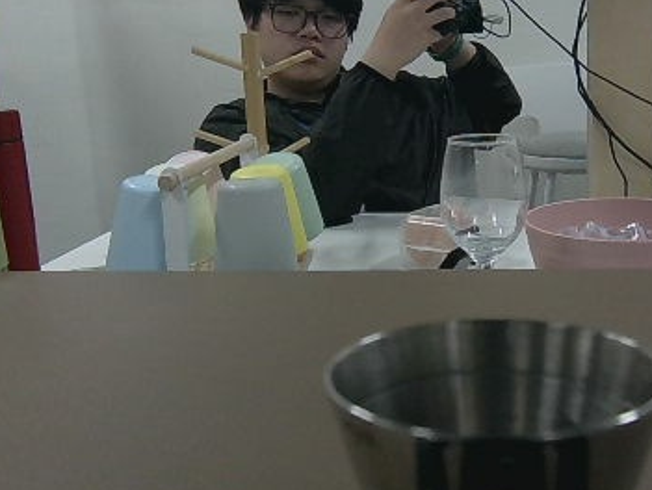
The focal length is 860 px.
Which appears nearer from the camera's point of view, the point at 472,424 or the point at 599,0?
the point at 472,424

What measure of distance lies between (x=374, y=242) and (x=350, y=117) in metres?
0.205

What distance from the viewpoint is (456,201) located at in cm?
73.1

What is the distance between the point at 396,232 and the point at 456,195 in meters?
0.503

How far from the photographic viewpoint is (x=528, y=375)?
146mm

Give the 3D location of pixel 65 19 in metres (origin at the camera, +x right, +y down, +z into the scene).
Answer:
(-0.752, -0.659, 2.604)

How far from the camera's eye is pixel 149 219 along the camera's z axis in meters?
0.773

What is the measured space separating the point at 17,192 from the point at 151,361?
408mm

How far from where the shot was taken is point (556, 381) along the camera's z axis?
14.8cm

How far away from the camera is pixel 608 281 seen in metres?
0.616

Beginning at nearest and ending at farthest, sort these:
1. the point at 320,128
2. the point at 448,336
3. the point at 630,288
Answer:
1. the point at 448,336
2. the point at 630,288
3. the point at 320,128

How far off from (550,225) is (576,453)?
795 mm

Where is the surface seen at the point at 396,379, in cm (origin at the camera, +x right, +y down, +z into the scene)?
(1.1, 2.2, 14.0)

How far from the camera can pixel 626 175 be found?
118.1 cm

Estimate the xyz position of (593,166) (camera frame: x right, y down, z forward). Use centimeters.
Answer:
(38.2, -11.3, 120.3)

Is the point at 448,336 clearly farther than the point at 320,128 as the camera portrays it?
No

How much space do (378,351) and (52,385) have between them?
0.402 meters

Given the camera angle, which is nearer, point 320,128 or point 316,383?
point 316,383

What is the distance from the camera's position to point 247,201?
0.757 metres

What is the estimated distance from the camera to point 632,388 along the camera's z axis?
143 mm

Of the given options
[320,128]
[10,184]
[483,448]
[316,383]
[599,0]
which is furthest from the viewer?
[320,128]

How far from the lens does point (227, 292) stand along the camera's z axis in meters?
0.657

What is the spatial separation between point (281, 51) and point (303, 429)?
111.2 centimetres
